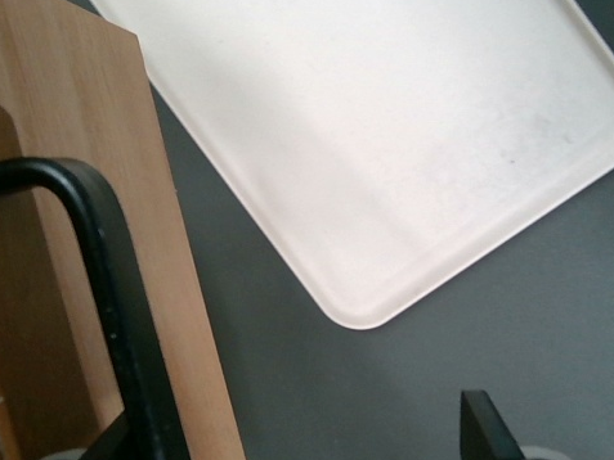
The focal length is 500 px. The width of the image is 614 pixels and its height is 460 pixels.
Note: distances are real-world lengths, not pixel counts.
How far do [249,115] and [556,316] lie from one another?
278mm

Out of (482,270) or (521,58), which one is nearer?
(521,58)

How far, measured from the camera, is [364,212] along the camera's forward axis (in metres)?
0.38

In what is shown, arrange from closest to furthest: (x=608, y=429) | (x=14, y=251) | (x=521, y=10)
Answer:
(x=14, y=251), (x=521, y=10), (x=608, y=429)

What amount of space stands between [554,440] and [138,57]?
0.39 meters

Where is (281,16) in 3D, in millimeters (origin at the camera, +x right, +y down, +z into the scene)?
(-19, -159, 368)

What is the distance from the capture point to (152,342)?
0.412 ft

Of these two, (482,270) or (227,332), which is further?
(227,332)

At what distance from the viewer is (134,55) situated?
8.93 inches

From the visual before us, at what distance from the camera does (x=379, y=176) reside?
0.37 meters

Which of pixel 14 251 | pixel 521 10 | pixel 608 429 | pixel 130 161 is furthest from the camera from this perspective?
pixel 608 429

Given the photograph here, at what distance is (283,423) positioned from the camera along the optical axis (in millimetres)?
421

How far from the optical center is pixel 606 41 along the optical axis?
12.62 inches

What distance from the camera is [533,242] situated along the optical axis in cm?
35.2

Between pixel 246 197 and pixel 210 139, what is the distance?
5.3cm

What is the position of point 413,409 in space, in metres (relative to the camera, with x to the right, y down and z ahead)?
(0.086, 0.145, 0.393)

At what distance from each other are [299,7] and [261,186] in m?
0.14

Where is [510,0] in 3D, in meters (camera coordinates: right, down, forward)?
(0.140, -0.158, 0.330)

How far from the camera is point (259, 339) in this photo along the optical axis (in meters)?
0.41

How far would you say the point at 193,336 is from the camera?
0.21 meters

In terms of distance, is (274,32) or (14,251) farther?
(274,32)

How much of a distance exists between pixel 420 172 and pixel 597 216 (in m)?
0.13

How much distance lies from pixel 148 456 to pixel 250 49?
1.051 ft
